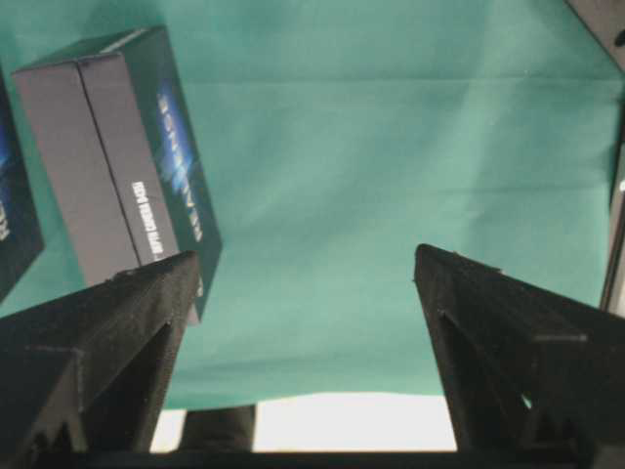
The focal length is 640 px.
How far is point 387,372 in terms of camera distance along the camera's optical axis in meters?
0.453

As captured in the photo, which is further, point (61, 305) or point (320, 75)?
point (320, 75)

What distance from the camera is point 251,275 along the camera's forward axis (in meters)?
0.422

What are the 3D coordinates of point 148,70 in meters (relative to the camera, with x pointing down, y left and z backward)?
(-0.085, 0.079, -0.313)

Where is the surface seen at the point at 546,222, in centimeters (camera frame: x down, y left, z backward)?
(-1.4, -15.1, -40.5)

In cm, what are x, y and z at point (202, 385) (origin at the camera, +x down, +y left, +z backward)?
(10.2, 7.7, -45.8)

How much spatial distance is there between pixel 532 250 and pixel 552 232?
0.056 ft

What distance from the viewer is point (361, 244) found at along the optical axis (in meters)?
0.414

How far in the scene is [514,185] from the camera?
0.395 m

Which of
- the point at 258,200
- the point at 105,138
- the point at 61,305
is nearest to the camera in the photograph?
the point at 61,305

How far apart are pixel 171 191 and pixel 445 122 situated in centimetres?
16.8

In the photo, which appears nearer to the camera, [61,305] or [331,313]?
[61,305]

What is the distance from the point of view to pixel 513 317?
0.099 meters

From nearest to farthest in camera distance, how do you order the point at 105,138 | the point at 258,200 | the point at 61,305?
the point at 61,305 → the point at 105,138 → the point at 258,200

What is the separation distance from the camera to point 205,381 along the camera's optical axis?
0.457 metres

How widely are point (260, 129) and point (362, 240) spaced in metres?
0.098

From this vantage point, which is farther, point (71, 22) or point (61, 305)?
point (71, 22)

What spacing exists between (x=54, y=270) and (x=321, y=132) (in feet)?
0.653

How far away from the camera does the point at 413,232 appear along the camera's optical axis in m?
0.410

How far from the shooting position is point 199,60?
365mm

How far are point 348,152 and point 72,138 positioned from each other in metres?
0.162

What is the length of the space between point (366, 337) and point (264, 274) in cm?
8.5

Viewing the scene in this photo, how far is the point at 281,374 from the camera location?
455 millimetres
